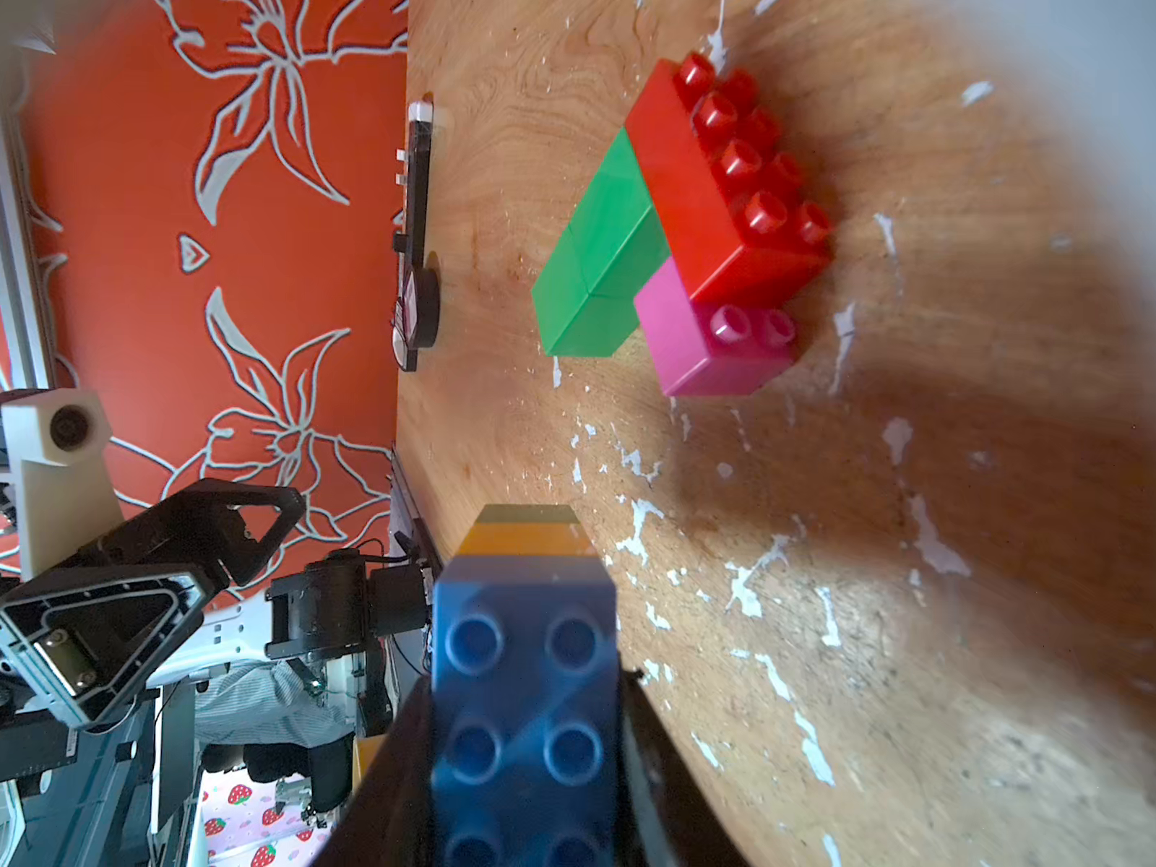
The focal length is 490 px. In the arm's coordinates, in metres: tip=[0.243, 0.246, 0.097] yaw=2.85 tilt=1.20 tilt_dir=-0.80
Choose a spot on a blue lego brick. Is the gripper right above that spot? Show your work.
Blue lego brick: pixel (523, 781)
Spot straight below the gripper: (810, 637)
Error right in the image: about 0.027 m, ignoring height (the point only appears left of the landing spot because of the viewpoint)
Error up in the image: about 0.005 m, ignoring height (the point only appears below the landing spot because of the viewpoint)
Image right, in the arm's axes = (cos(yaw), sin(yaw)) = (cos(2.85), sin(2.85)) = (-0.958, 0.287)
Image up, in the arm's axes = (-sin(yaw), cos(yaw)) = (-0.287, -0.958)
Move = error right * image right + error up * image up = 0.027 * (-0.958, 0.287) + 0.005 * (-0.287, -0.958) = (-0.027, 0.003) m
New position = tip + move = (0.243, 0.246) + (-0.027, 0.003) = (0.216, 0.249) m
Distance to move = sqrt((-0.027)^2 + 0.003^2) = 0.027 m
Lined up (within 0.02 m)? 0.027 >= 0.02, so no
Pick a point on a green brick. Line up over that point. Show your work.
Green brick: pixel (615, 227)
Spot straight below the gripper: (810, 637)
Error right in the image: about -0.045 m
Error up in the image: about 0.112 m
Image right, in the arm's axes = (cos(yaw), sin(yaw)) = (cos(2.85), sin(2.85)) = (-0.958, 0.287)
Image up, in the arm's axes = (-sin(yaw), cos(yaw)) = (-0.287, -0.958)
Move = error right * image right + error up * image up = -0.045 * (-0.958, 0.287) + 0.112 * (-0.287, -0.958) = (0.011, -0.120) m
New position = tip + move = (0.243, 0.246) + (0.011, -0.120) = (0.254, 0.126) m
Distance to move = sqrt(0.011^2 + (-0.120)^2) = 0.121 m
Lined up before the move (within 0.02 m)? 0.121 >= 0.02, so no
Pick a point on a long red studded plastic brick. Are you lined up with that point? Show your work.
Long red studded plastic brick: pixel (750, 239)
Spot straight below the gripper: (810, 637)
Error right in the image: about 0.004 m
Error up in the image: about 0.092 m
Image right, in the arm's axes = (cos(yaw), sin(yaw)) = (cos(2.85), sin(2.85)) = (-0.958, 0.287)
Image up, in the arm's axes = (-sin(yaw), cos(yaw)) = (-0.287, -0.958)
Move = error right * image right + error up * image up = 0.004 * (-0.958, 0.287) + 0.092 * (-0.287, -0.958) = (-0.030, -0.087) m
New position = tip + move = (0.243, 0.246) + (-0.030, -0.087) = (0.213, 0.159) m
Distance to move = sqrt((-0.030)^2 + (-0.087)^2) = 0.092 m
Lined up (within 0.02 m)? 0.092 >= 0.02, so no
